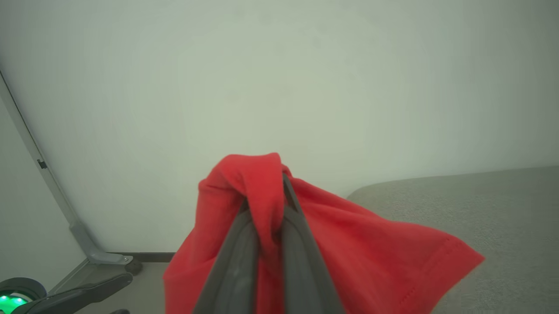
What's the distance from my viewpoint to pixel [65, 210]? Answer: 77.4 cm.
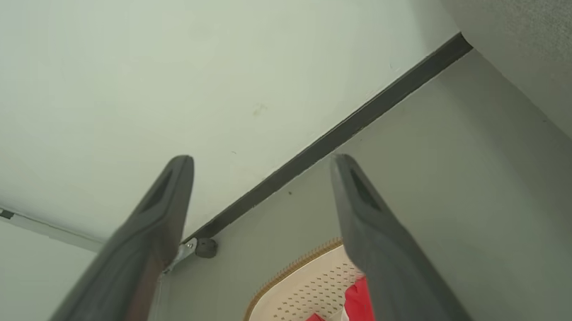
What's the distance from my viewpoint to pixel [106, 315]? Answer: 6.1 cm.
